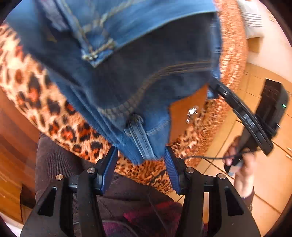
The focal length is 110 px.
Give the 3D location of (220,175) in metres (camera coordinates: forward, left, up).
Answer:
(0.064, -0.062, -0.043)

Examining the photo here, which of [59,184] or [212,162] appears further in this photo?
[212,162]

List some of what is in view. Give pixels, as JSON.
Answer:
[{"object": "tan tiled floor", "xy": [264, 182]}]

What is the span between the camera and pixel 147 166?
9.02 inches

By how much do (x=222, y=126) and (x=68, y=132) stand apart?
0.924 m

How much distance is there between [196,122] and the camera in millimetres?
276

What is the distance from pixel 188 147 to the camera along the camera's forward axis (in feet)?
1.034

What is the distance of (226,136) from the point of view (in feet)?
2.117

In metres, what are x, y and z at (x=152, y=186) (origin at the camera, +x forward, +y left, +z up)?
(0.279, -0.034, -0.189)

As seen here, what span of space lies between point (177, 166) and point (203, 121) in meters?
0.273

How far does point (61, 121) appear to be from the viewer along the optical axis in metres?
0.103

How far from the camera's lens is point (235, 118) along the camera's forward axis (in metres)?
0.677

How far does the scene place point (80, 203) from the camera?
4.3 centimetres

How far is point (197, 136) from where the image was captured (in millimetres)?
319

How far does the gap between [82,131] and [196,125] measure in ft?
0.916

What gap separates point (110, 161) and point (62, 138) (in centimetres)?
7.0

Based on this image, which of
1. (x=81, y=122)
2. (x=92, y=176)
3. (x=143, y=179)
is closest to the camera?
(x=92, y=176)

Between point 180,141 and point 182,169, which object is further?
point 180,141
